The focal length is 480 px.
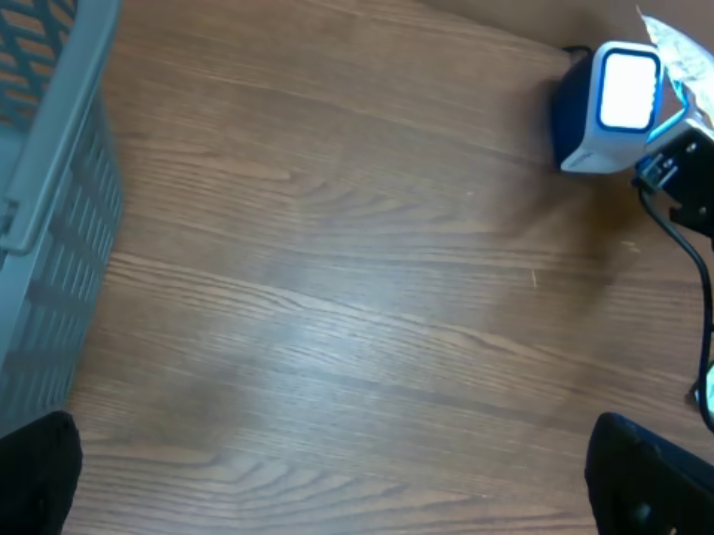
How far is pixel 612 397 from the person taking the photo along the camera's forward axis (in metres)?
0.55

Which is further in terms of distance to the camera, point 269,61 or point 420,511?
point 269,61

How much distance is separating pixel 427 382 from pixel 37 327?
0.35 m

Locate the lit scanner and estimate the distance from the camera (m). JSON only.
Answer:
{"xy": [610, 98], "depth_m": 0.532}

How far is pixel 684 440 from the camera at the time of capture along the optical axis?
1.838 feet

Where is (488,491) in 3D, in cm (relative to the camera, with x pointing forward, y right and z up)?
(49.2, 13.2, -22.6)

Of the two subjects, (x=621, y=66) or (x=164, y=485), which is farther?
(x=621, y=66)

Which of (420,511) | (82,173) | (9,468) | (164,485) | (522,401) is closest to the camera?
(9,468)

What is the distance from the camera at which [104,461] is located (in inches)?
16.24

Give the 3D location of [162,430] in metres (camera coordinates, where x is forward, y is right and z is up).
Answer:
(0.429, -0.178, -0.149)

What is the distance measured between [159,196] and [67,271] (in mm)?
173

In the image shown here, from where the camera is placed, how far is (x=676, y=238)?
53.0 cm

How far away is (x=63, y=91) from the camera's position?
201mm

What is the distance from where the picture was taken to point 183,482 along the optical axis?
425 millimetres

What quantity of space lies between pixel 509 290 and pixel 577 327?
0.298 ft

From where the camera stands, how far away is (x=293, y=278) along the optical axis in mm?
484

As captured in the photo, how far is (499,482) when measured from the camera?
1.630 feet

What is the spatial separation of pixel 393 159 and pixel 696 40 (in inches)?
15.41
